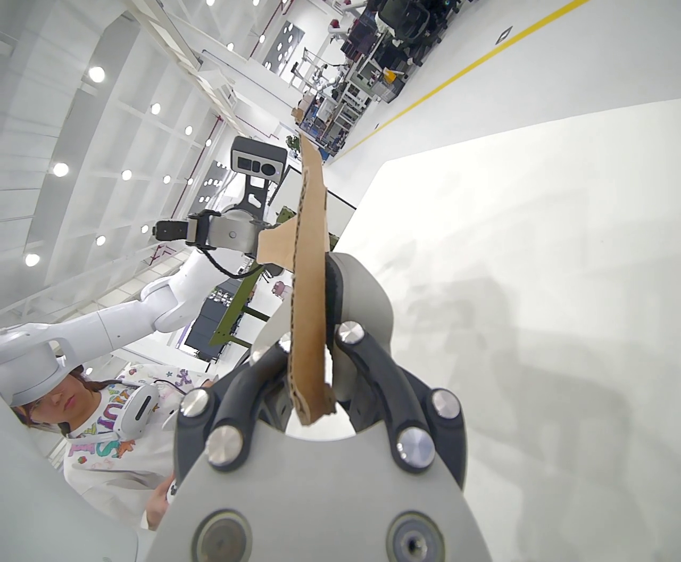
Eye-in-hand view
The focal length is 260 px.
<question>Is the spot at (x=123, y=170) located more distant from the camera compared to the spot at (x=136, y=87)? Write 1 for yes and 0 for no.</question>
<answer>1</answer>
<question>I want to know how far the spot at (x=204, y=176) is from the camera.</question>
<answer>Approximately 17.9 ft</answer>
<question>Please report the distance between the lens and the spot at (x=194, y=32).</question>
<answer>Approximately 10.8 ft</answer>
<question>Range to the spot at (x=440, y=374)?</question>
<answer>Approximately 0.7 ft</answer>
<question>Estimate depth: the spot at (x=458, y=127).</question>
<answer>Approximately 4.7 ft</answer>
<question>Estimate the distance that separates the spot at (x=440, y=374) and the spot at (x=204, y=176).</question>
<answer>Approximately 20.7 ft</answer>
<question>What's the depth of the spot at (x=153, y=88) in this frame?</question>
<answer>Approximately 12.3 ft</answer>
